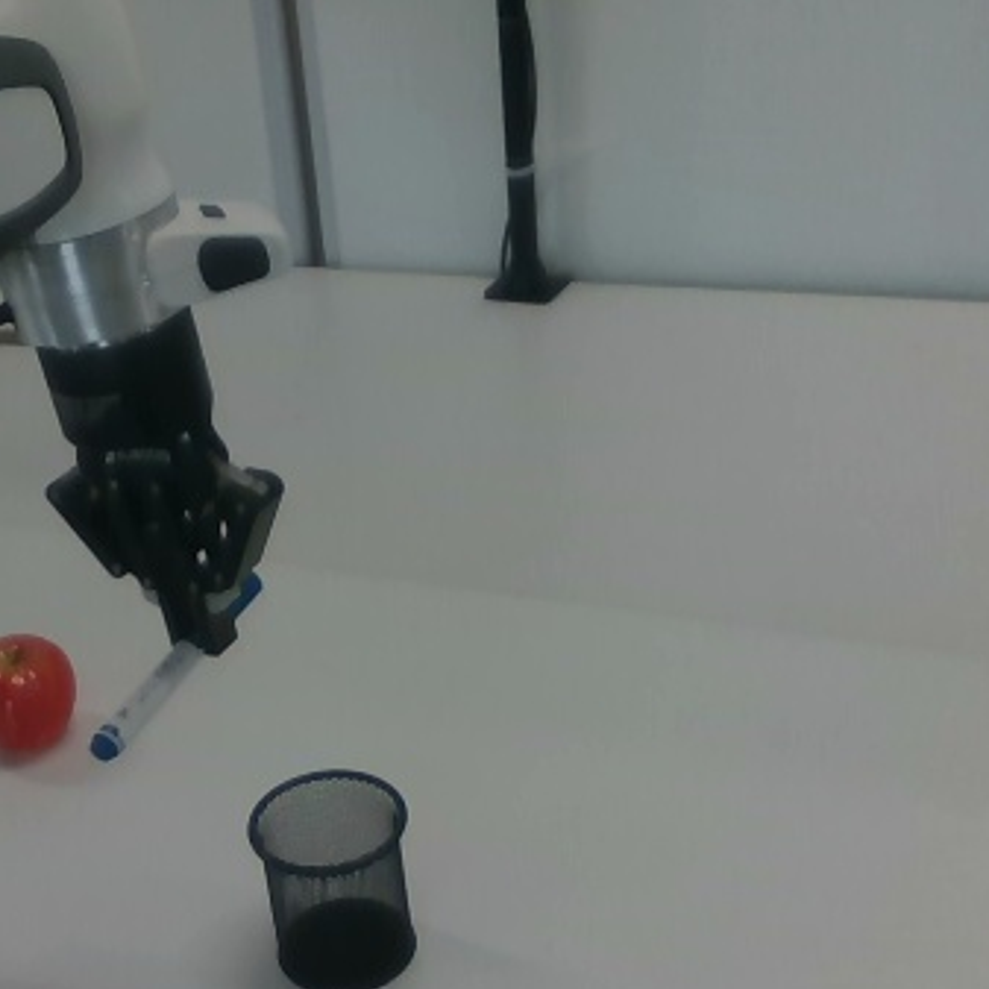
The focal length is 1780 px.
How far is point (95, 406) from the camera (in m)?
0.808
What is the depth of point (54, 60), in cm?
72.6
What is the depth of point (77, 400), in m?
0.810
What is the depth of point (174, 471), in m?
0.839
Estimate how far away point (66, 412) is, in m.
0.821
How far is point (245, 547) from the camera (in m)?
0.842
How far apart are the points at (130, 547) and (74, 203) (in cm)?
18.4
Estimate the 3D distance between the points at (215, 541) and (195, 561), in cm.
2.0
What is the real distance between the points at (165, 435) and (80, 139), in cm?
14.0
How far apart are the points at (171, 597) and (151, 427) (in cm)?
11.0
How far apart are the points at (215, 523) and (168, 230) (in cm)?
15.6
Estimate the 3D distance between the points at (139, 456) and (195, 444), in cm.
3.4
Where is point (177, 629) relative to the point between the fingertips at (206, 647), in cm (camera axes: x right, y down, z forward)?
-1.4, -0.9, -1.1
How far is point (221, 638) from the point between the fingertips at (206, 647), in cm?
2.1
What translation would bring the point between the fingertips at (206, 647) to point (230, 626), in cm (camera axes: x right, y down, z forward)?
1.2, -1.0, -1.6
